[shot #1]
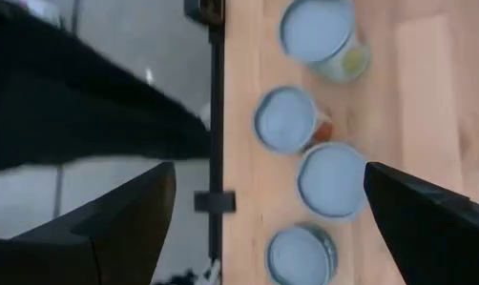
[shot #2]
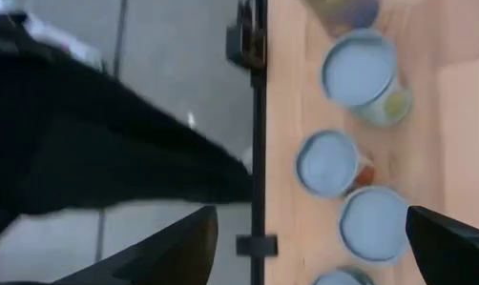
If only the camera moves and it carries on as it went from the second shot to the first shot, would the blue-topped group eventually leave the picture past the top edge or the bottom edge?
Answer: The top edge.
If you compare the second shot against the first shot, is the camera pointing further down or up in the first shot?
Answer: Down.
